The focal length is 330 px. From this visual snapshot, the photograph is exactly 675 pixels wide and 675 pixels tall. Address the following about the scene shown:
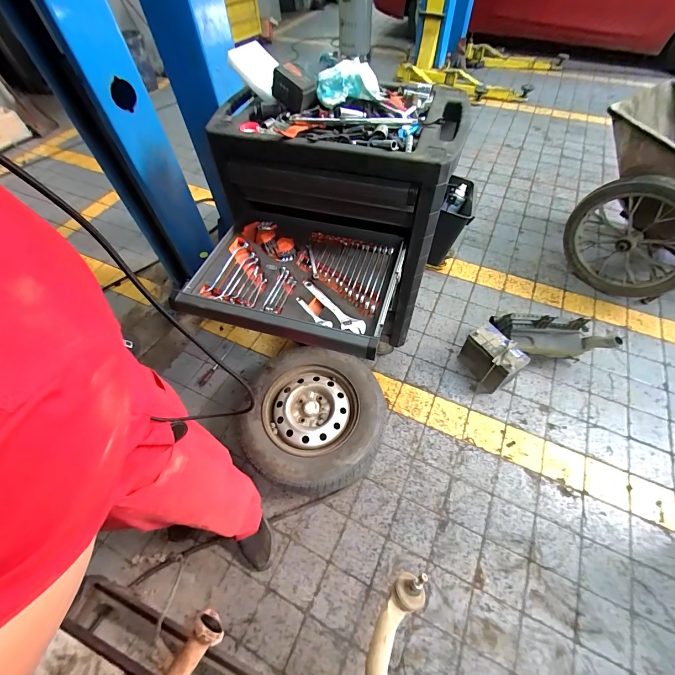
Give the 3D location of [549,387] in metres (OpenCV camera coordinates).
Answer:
(0.975, 0.229, 1.498)

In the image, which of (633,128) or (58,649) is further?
(633,128)

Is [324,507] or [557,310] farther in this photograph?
[557,310]

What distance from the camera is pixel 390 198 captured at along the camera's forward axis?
0.887 m

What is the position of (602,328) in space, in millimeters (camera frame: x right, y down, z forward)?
(1341, -43, 1652)

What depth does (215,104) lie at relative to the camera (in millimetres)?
1374

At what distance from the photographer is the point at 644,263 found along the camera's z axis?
1791 mm

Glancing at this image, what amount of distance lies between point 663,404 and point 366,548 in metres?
1.434

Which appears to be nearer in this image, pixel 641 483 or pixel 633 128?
pixel 641 483

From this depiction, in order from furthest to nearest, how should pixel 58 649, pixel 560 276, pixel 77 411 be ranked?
pixel 560 276, pixel 58 649, pixel 77 411

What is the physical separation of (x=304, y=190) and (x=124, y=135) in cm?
71.6

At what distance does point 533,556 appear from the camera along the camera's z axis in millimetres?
1134

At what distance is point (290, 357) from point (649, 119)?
7.417ft

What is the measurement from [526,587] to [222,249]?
1.487 meters

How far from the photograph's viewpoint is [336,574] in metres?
1.115

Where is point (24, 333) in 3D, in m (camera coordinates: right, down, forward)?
(-0.133, -0.002, 0.138)

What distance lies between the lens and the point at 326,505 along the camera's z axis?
48.76 inches

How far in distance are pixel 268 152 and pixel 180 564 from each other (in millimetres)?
1381

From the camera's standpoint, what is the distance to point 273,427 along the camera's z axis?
128.0cm

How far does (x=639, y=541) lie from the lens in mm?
1146

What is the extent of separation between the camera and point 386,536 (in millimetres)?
1181

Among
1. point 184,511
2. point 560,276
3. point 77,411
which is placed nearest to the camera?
point 77,411

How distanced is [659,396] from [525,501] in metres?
0.841
